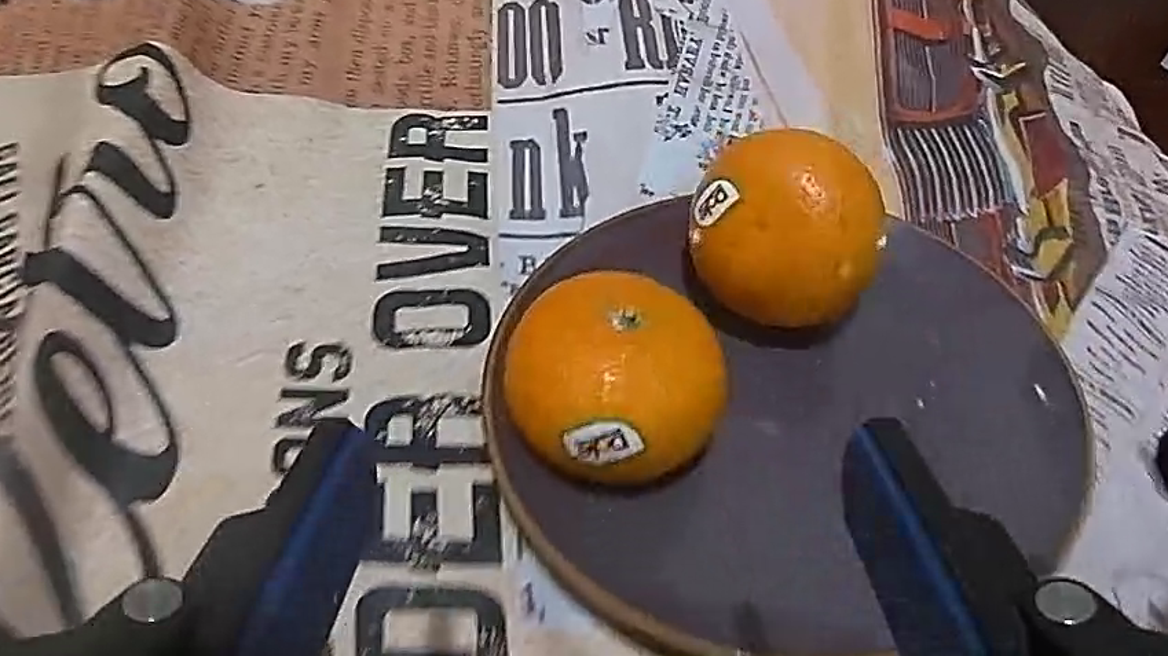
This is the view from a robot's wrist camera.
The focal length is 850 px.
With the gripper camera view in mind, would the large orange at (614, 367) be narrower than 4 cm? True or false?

false

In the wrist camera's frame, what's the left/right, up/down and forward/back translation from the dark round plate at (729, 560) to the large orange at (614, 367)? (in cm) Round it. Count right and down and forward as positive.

(-3, -6, +0)

